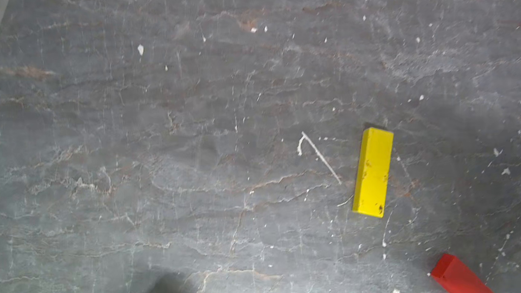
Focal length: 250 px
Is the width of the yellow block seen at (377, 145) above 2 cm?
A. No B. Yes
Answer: B
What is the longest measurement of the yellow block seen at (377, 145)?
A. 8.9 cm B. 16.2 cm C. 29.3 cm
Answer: A
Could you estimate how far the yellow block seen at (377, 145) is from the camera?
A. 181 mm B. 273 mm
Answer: B
